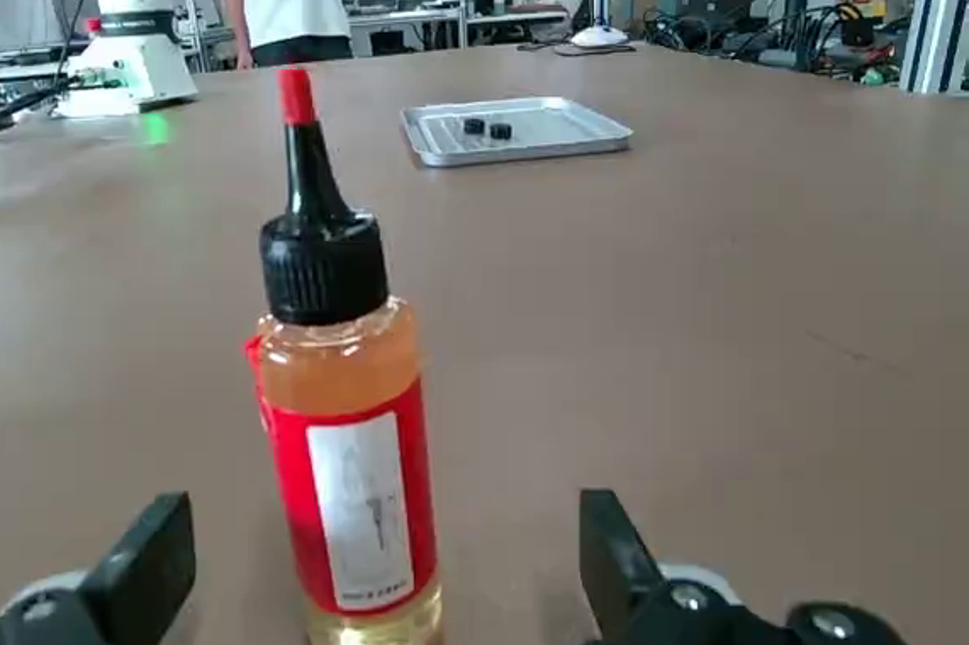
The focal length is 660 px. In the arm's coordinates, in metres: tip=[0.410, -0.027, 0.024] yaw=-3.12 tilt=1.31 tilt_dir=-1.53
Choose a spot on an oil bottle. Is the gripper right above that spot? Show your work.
Oil bottle: at (347, 481)
Spot straight below the gripper: (403, 587)
Gap right in the image ≈ -0.005 m
Gap up in the image ≈ -0.023 m, ignoring height (the point only appears above the landing spot because of the viewpoint)
Image right, in the arm's axes = (cos(yaw), sin(yaw)) = (cos(-3.12), sin(-3.12)) = (-1.000, -0.022)
Image up, in the arm's axes = (-sin(yaw), cos(yaw)) = (0.022, -1.000)
Move = gap right * image right + gap up * image up = -0.005 * (-1.000, -0.022) + (-0.023) * (0.022, -1.000) = (0.004, 0.023) m
New position = tip + move = (0.410, -0.027) + (0.004, 0.023) = (0.414, -0.004) m
Length of the move = sqrt(0.004^2 + 0.023^2) = 0.023 m
Lined up (within 0.02 m)? 0.023 >= 0.02, so no
